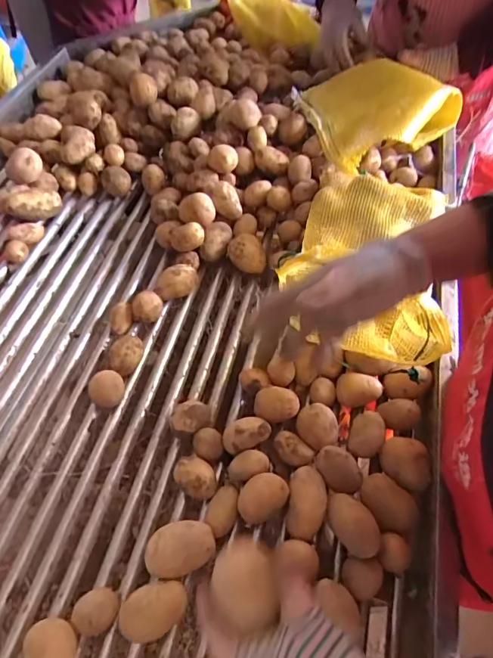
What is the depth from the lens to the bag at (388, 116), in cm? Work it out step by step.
Edge pixels: (319, 142), (459, 90)
Real span across the line of sight ≈ 28.7 cm
Span in the image = √((459 - 319)² + (142 - 90)²) = 149 px
Focal length ≈ 440 px
Distance = focal length · real span / span in the image = 440 · 28.7 / 149 = 84.8 cm
